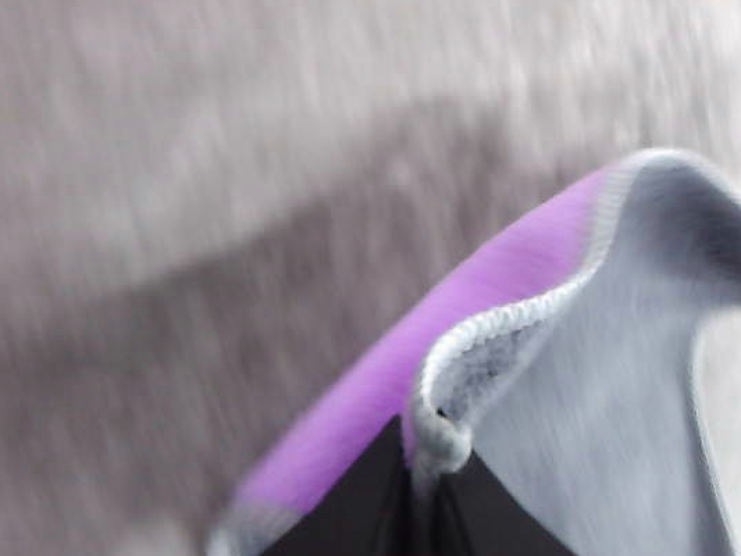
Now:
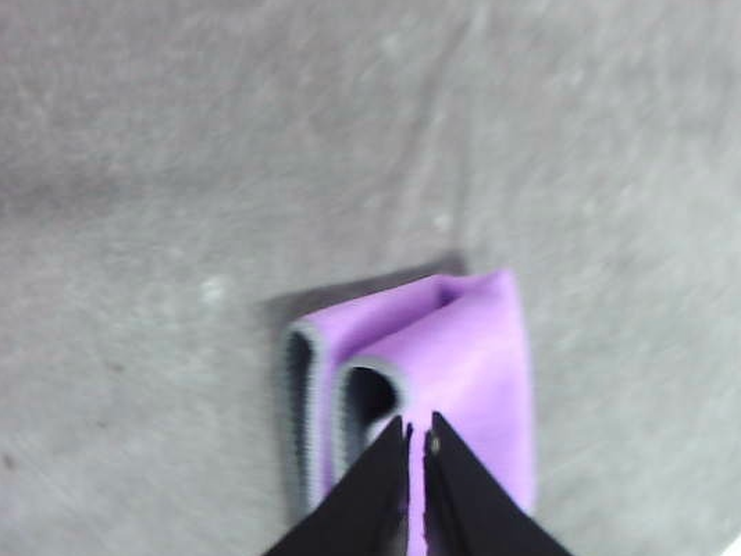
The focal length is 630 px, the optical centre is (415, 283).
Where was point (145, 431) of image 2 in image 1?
out of view
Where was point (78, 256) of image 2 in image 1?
out of view
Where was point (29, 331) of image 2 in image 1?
out of view
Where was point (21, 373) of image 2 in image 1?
out of view
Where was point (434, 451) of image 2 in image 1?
on the gripper
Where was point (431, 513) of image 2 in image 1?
on the gripper
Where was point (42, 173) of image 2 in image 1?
out of view
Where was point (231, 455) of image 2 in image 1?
out of view
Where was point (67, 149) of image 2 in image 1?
out of view
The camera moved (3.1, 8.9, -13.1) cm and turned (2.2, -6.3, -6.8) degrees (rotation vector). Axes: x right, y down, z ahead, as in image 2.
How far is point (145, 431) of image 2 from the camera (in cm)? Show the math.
Same point in image 1: out of view, so can't triangulate
Depth by eye ≈ 22.9 cm
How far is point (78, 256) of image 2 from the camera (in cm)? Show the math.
Same point in image 1: out of view, so can't triangulate
Depth by eye ≈ 21.6 cm
